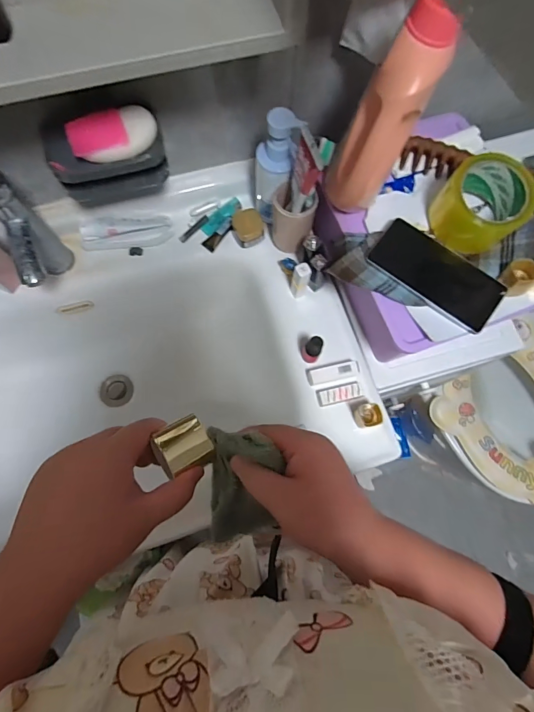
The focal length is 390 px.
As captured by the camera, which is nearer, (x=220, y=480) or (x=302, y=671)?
(x=302, y=671)

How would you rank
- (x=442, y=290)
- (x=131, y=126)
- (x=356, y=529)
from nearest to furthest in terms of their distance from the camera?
(x=356, y=529)
(x=131, y=126)
(x=442, y=290)

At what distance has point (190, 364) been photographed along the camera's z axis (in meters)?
0.681

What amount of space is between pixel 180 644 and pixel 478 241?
0.512m

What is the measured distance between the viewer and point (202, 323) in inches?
25.84

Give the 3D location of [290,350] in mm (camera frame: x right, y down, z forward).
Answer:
(35, -8, 595)

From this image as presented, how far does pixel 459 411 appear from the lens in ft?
3.047

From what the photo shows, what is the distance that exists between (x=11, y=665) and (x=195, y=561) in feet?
0.737

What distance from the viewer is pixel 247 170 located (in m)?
0.611

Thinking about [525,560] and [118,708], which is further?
[525,560]

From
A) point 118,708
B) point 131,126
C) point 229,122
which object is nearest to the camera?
point 118,708

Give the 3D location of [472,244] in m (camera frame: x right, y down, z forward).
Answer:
(0.259, -0.142, 0.495)

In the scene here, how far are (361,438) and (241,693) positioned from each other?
39.6 cm

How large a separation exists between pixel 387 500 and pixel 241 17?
4.476 ft

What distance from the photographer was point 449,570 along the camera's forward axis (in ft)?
0.872

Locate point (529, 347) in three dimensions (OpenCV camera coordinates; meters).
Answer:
(0.661, -0.021, 0.992)

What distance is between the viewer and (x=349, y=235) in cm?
50.0

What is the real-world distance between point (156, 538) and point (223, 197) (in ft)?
1.678

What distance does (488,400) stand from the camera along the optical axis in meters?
1.152

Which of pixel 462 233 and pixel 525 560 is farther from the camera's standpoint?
pixel 525 560

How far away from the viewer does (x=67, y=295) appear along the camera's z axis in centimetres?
61.2

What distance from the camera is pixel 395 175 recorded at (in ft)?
1.761

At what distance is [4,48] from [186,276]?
0.339 metres
